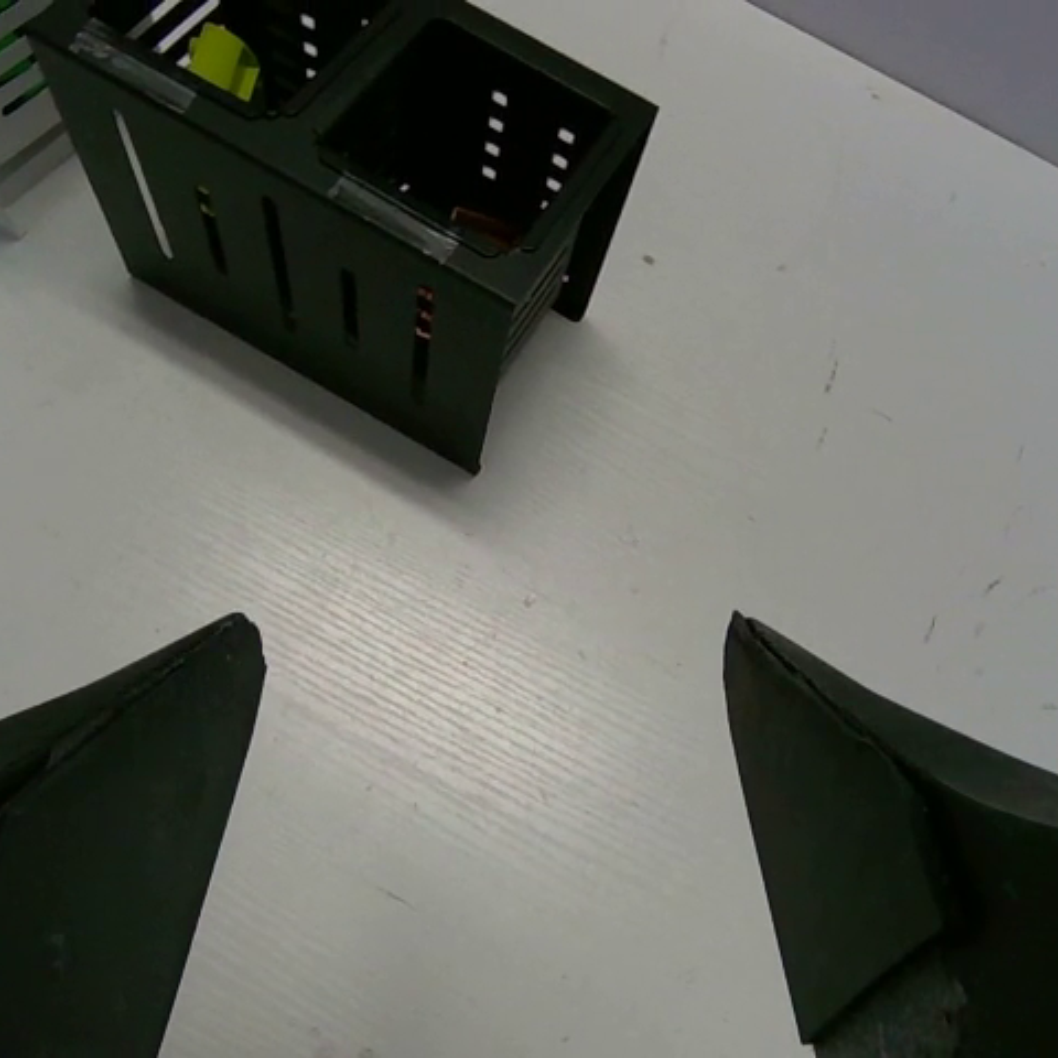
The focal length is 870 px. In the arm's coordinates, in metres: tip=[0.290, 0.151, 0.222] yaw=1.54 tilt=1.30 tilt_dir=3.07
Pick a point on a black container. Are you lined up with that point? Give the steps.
Black container: pixel (382, 219)
Going straight down, the gripper lands at: (434, 794)
Offset right in the picture ≈ -0.030 m
Offset up in the picture ≈ 0.159 m
Picture right, in the arm's axes = (cos(yaw), sin(yaw)) = (cos(1.54), sin(1.54)) = (0.031, 1.000)
Picture up, in the arm's axes = (-sin(yaw), cos(yaw)) = (-1.000, 0.031)
Move = offset right * picture right + offset up * picture up = -0.030 * (0.031, 1.000) + 0.159 * (-1.000, 0.031) = (-0.160, -0.025) m
Goal = tip + move = (0.290, 0.151) + (-0.160, -0.025) = (0.130, 0.126) m
Length of the move = sqrt((-0.160)^2 + (-0.025)^2) = 0.162 m
Lined up (within 0.02 m)? 0.162 >= 0.02, so no
